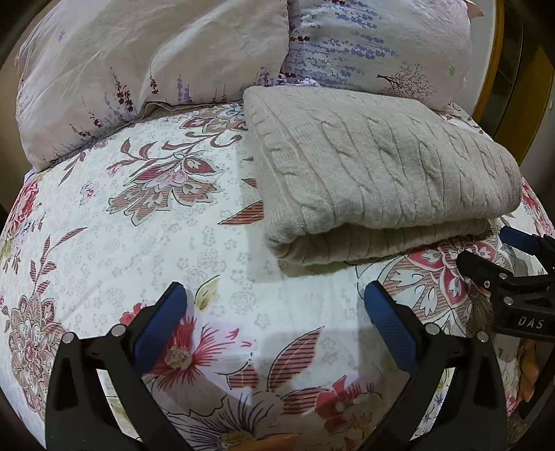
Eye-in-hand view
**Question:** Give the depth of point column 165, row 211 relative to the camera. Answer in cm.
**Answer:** It's 13.5 centimeters away.

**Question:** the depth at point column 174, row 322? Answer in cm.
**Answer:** It's roughly 8.6 centimeters from the lens.

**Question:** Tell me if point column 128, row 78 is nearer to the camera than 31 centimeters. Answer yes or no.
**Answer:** Yes

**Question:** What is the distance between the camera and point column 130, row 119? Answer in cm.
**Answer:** Approximately 21.7 centimeters.

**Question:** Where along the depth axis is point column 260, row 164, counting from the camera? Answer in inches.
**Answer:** 4.1 inches, roughly.

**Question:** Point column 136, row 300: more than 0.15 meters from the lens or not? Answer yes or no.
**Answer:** No

